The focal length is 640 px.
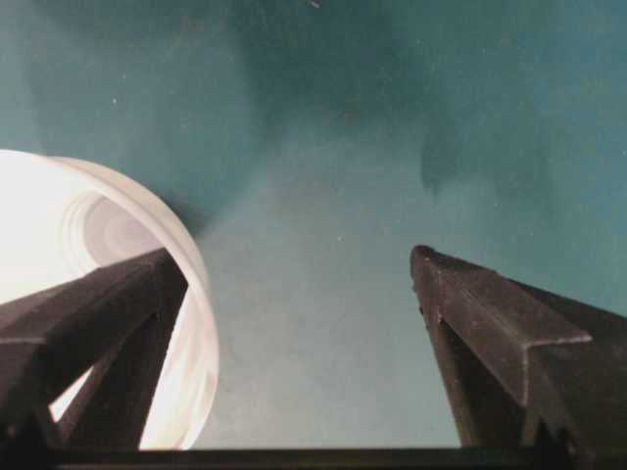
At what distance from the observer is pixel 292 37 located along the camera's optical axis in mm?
183

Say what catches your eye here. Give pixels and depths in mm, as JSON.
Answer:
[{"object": "white cup", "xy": [108, 235], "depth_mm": 202}]

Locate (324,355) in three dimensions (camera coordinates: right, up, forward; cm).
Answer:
(0.5, -3.8, 21.5)

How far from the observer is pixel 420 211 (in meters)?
0.199

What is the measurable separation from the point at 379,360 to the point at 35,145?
12.9 cm

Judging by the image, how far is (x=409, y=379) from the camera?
0.713 ft

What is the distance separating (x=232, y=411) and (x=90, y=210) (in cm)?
8.4

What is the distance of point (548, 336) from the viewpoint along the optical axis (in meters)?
0.092

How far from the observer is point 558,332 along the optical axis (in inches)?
3.67

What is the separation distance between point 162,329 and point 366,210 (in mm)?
86

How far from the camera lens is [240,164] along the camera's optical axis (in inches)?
7.67

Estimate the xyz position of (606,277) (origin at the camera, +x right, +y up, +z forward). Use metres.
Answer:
(0.096, -0.011, 0.206)

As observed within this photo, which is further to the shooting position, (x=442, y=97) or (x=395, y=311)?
(x=395, y=311)

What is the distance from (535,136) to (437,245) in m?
0.044

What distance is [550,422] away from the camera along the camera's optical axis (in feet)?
0.258

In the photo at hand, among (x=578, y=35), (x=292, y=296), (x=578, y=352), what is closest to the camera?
(x=578, y=352)

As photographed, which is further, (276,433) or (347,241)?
(276,433)

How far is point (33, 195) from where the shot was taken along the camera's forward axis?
18.9cm
